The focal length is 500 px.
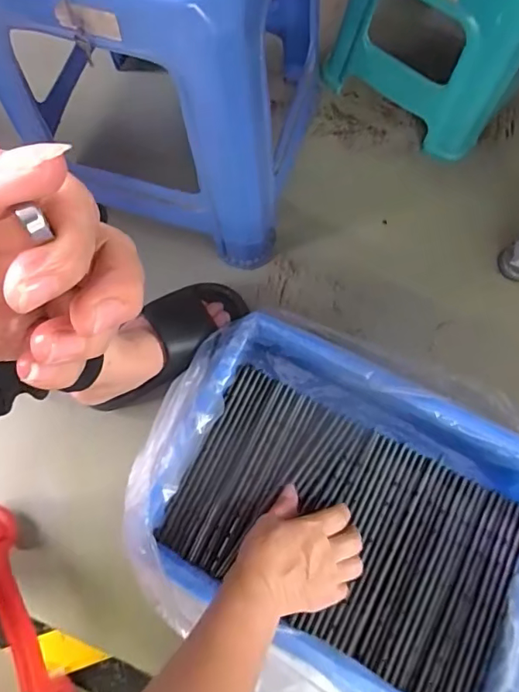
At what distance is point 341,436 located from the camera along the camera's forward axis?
62.6 centimetres

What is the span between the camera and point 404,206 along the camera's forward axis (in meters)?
0.771

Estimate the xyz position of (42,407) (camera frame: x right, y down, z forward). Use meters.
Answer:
(-0.301, 0.080, 0.695)

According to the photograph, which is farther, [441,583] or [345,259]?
[345,259]

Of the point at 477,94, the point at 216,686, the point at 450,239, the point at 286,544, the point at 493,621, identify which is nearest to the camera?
the point at 216,686

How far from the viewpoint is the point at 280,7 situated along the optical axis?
672 millimetres

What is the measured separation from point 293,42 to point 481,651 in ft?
2.703

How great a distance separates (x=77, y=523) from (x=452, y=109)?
2.514 feet

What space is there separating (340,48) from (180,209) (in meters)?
0.373

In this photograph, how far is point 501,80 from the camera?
640mm

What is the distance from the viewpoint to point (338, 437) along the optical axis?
2.054 ft

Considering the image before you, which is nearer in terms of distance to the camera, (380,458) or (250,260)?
(380,458)

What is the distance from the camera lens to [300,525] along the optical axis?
529 millimetres

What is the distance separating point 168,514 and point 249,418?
0.143 meters

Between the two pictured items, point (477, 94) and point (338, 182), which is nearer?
point (477, 94)

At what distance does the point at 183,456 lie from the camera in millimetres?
610

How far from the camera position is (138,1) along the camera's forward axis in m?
0.352

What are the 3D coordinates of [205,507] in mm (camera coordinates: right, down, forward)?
(-65, 183, 613)

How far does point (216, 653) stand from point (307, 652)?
0.702 ft

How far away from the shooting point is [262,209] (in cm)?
62.8

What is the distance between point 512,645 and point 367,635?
0.139 meters

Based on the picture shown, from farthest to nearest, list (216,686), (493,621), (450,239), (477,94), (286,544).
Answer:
1. (450,239)
2. (477,94)
3. (493,621)
4. (286,544)
5. (216,686)

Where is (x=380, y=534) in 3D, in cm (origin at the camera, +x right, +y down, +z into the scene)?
(13.5, 20.6, 60.9)
